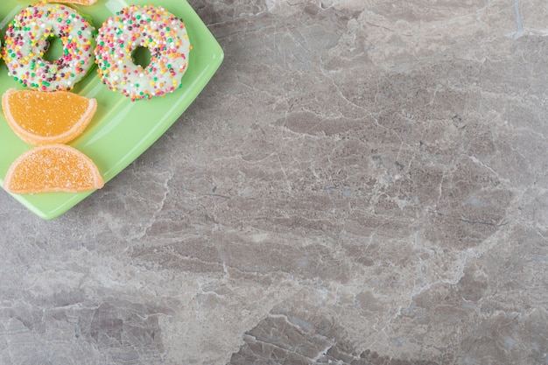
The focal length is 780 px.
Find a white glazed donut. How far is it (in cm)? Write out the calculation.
Location: (149, 38)
Opposite edges: (99, 74), (186, 29)
Size in pixels = √((186 − 99)² + (74 − 29)²) = 98 px
Actual size ≈ 5.7 cm
Distance from the camera = focal length × actual size / size in pixels = 780 × 5.7 / 98 = 45.4 cm
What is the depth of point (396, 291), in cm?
48.4
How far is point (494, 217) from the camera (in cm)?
48.1
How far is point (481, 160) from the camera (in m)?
0.480
